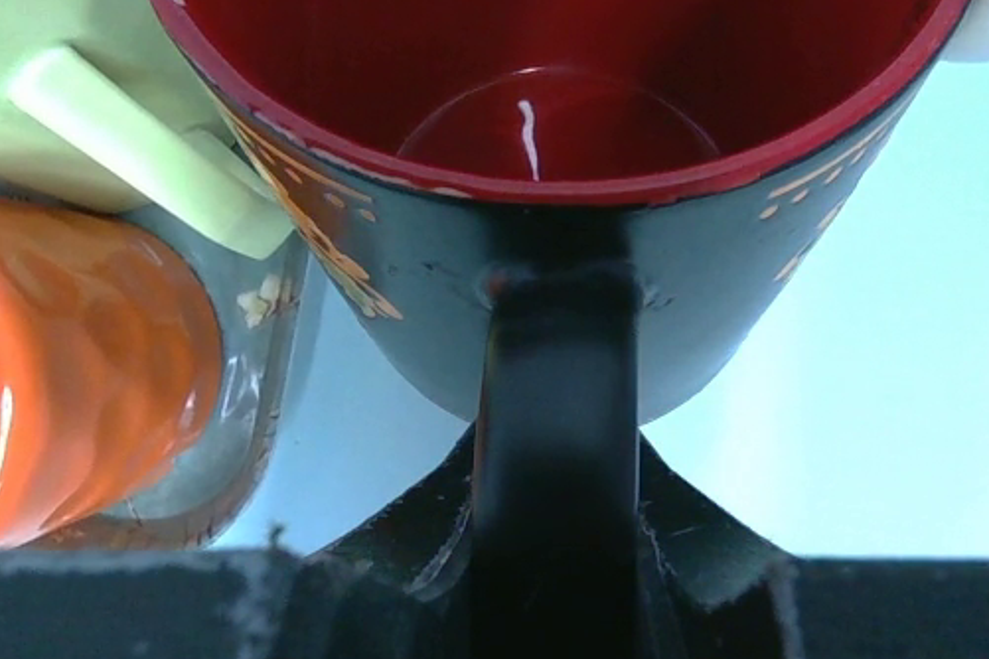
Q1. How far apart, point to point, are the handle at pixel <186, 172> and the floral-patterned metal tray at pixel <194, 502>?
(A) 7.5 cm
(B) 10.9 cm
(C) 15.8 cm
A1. (B)

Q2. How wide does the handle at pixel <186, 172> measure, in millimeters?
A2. 15 mm

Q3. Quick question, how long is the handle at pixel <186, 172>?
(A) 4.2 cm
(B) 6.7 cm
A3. (B)

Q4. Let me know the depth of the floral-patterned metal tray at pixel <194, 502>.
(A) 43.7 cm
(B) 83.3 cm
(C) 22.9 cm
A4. (C)

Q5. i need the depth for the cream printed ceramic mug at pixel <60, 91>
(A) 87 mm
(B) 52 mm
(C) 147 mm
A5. (C)

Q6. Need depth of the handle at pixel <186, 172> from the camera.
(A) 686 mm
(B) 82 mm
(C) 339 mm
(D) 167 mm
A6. (D)

